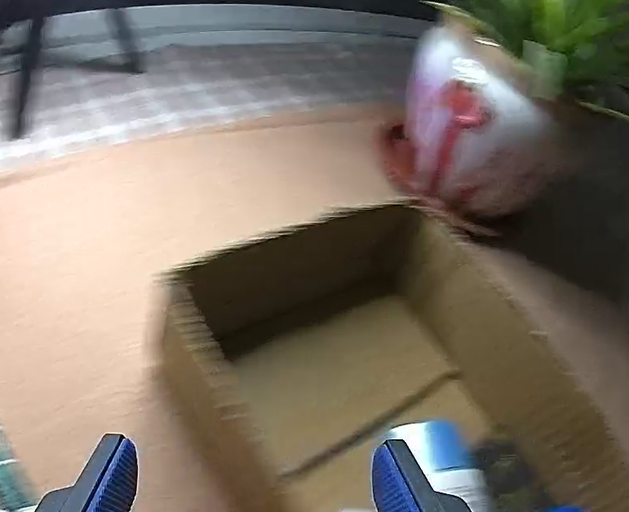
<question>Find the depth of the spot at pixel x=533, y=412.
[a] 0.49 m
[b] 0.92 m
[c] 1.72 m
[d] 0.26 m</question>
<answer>[d] 0.26 m</answer>
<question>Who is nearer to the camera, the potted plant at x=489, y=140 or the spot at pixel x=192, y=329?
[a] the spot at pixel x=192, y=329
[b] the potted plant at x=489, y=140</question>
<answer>[a] the spot at pixel x=192, y=329</answer>
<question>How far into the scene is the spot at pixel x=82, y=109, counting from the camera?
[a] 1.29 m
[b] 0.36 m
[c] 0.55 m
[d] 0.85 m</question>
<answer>[b] 0.36 m</answer>
